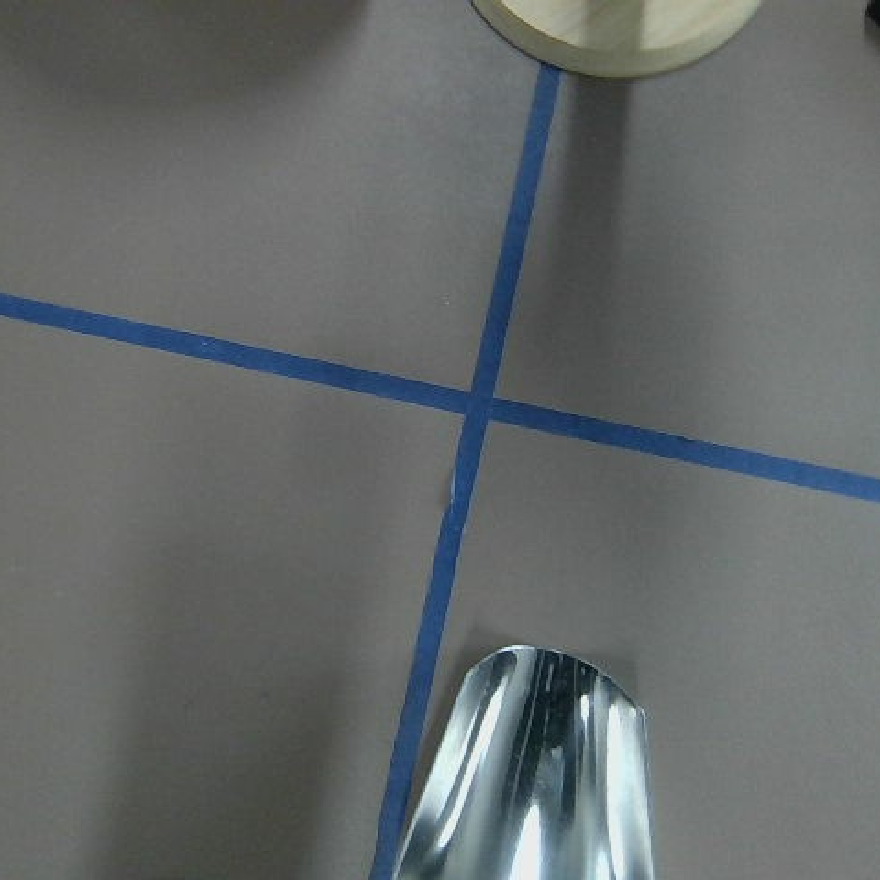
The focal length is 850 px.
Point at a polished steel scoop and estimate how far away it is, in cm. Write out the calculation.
Pixel: (536, 789)
Edges: (435, 763), (646, 763)
Size in the image = 646 - 435 = 211 px
Real size ≈ 8.2 cm
Depth = focal length * real size / size in the image = 850 * 8.2 / 211 = 33.0 cm
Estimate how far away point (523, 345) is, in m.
0.366
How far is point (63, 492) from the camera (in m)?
0.365
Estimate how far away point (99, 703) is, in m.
0.354
